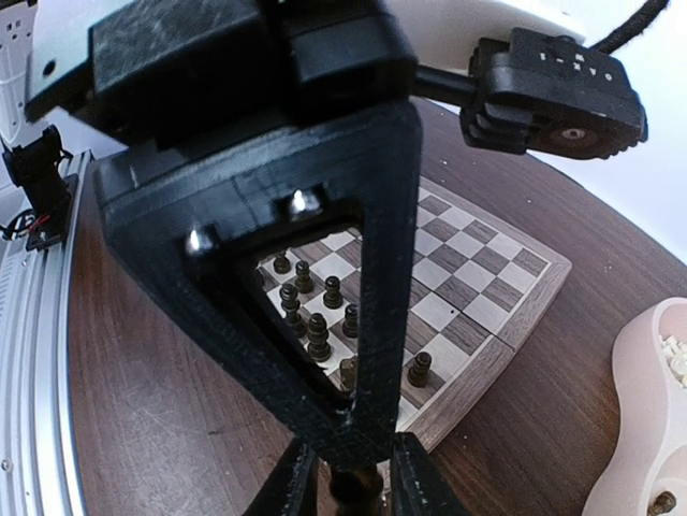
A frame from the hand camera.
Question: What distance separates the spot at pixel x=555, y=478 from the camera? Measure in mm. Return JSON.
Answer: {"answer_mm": 197}

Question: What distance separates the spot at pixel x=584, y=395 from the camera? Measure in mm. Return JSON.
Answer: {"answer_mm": 244}

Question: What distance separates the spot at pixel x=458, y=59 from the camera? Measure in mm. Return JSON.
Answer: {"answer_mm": 88}

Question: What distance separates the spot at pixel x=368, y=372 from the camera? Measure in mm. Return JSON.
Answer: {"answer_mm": 70}

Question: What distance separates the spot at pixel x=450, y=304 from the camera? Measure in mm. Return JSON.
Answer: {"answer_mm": 287}

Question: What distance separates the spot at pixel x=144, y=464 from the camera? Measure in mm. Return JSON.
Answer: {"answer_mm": 203}

